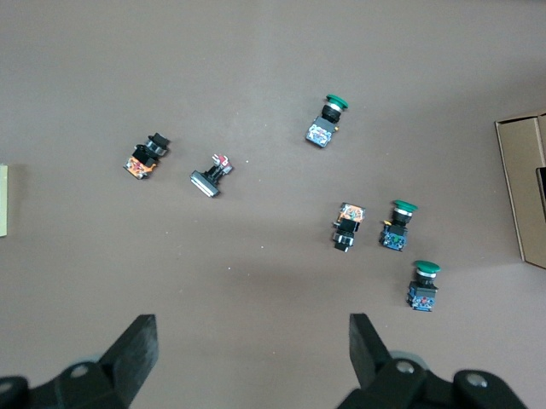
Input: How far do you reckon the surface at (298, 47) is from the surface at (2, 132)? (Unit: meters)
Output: 0.505
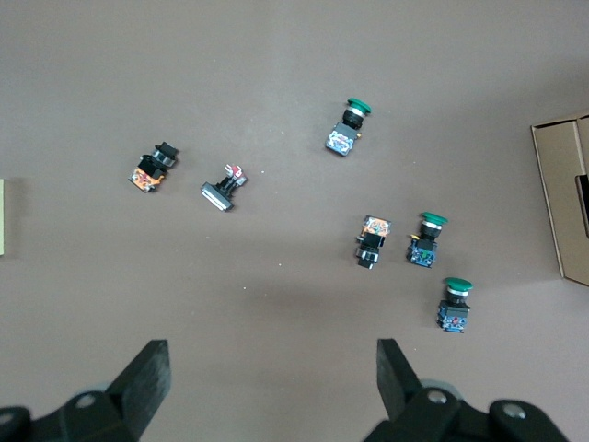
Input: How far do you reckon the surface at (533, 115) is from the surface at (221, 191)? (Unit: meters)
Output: 0.480
